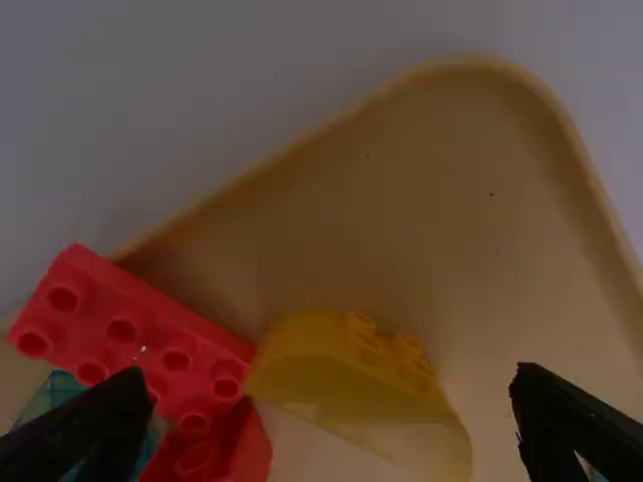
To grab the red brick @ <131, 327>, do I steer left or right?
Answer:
Confirmed: left.
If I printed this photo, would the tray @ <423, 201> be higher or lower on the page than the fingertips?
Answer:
In the photo, the tray @ <423, 201> appears higher than the fingertips.
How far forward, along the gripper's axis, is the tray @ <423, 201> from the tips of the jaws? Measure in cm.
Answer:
Roughly 4.4cm.
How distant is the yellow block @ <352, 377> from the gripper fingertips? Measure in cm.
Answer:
approx 0.7cm
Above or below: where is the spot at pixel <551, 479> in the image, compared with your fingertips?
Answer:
The spot at pixel <551, 479> appears below the fingertips in the image.
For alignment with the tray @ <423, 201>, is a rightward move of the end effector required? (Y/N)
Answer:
Y
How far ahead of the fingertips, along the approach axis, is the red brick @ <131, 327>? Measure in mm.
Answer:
About 17mm along the axis.
